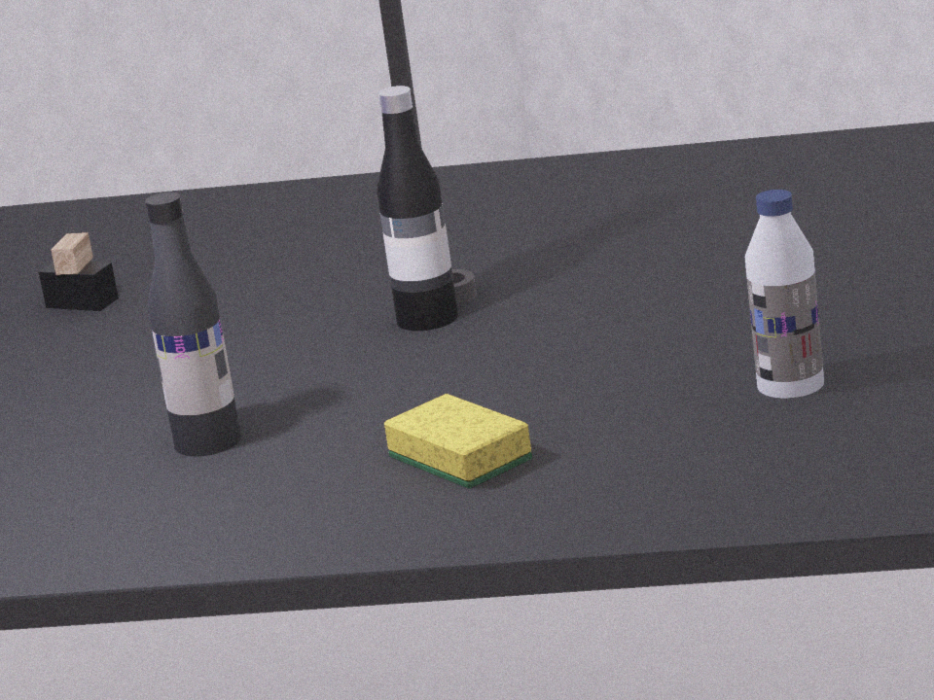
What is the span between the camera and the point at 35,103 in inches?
184.34

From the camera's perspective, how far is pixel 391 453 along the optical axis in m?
2.253

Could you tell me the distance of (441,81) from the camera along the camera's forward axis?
17.567 feet

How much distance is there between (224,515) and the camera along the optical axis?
86.36 inches

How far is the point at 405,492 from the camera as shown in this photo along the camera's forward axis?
2190 mm

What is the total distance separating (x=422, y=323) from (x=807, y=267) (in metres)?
0.438

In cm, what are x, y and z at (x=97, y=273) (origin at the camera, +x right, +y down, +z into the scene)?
(-37.4, -7.7, 266.8)

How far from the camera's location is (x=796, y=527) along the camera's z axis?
204.0cm

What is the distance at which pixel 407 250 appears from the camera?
2484mm

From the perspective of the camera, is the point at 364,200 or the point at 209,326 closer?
the point at 209,326

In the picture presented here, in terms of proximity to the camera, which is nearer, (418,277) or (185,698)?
(418,277)

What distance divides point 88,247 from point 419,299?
400mm

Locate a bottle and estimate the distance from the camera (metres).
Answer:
(189, 338), 2.269 metres

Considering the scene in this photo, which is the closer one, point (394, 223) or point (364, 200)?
point (394, 223)

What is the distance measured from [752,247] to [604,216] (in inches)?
20.54

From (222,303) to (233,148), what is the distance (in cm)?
239.4

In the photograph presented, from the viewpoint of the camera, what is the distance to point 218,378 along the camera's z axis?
229.4 cm

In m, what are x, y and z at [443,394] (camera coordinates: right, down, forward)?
(-0.021, 0.040, 2.368)
